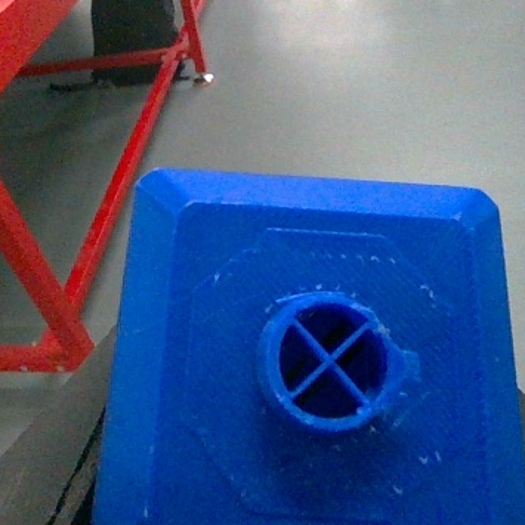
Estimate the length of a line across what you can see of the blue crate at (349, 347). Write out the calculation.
Actual size ~ 4.4 cm
Edges: (117, 347), (512, 347)
Size in pixels = 512 - 117 = 395 px
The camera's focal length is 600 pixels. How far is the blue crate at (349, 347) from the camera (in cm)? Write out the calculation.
Distance from the camera = focal length * actual size / size in pixels = 600 * 4.4 / 395 = 6.7 cm
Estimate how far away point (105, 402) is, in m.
0.069
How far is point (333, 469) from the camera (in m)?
0.064
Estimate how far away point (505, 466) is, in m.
0.063
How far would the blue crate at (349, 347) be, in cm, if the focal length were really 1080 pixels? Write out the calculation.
Distance from the camera = focal length * actual size / size in pixels = 1080 * 4.4 / 395 = 12.0 cm
